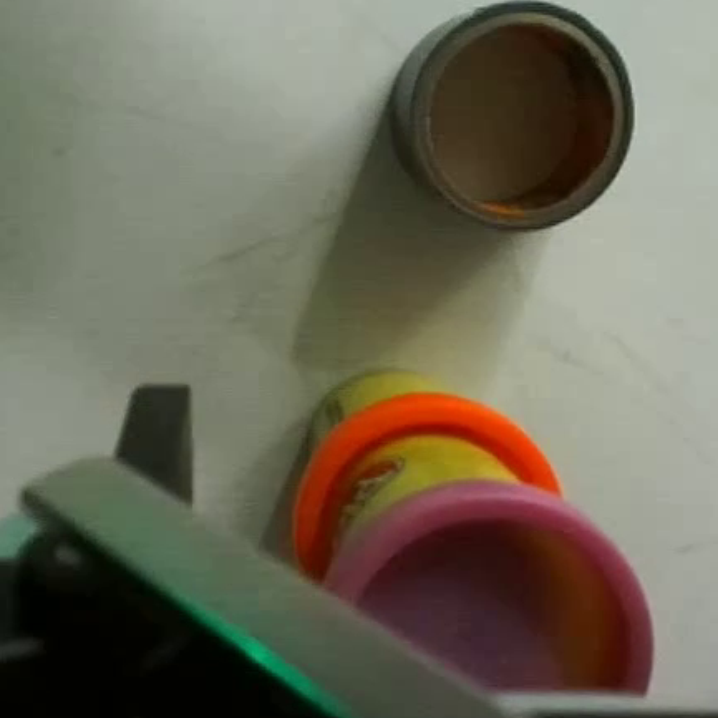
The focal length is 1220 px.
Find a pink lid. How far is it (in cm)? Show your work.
Pixel: (480, 569)
Endpoints: (386, 511), (650, 668)
Apparent size = √((650 − 386)² + (668 − 511)²) = 307 px
True size ≈ 4.8 cm
Depth = focal length × true size ÷ apparent size = 1220 × 4.8 ÷ 307 = 19.1 cm
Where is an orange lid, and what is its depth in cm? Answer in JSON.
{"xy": [407, 415], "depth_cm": 22.6}
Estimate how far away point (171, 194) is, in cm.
27.0
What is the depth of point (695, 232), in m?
0.28
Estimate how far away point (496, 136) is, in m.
0.27
